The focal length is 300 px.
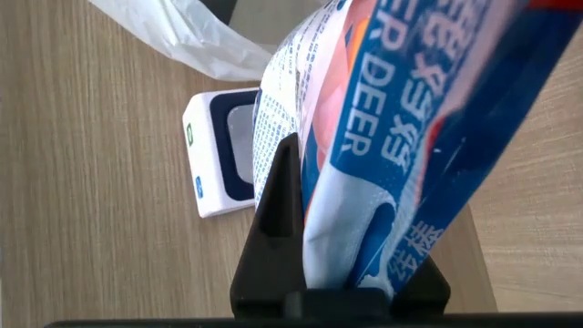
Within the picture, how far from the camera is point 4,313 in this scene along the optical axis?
0.180m

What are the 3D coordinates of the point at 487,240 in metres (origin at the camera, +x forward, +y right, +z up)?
(0.329, 0.218, -0.087)

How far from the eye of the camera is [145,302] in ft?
0.691

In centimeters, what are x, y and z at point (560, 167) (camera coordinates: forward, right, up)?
(26.1, 23.8, -0.4)

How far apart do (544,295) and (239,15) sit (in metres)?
0.404

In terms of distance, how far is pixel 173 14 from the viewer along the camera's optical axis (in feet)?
0.706

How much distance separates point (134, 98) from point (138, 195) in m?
0.079

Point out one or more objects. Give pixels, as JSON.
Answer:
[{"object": "scanner", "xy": [219, 164]}, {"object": "packet", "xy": [383, 137]}]

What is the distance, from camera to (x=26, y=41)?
21.9cm

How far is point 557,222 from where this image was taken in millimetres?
268

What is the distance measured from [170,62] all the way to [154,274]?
176mm

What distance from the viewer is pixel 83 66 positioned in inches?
9.06

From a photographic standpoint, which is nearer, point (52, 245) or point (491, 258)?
point (52, 245)

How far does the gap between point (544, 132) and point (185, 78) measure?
1.076 feet

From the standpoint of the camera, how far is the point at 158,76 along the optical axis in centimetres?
25.3

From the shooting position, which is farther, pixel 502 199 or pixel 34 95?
pixel 502 199

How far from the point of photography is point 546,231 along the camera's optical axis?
0.277m
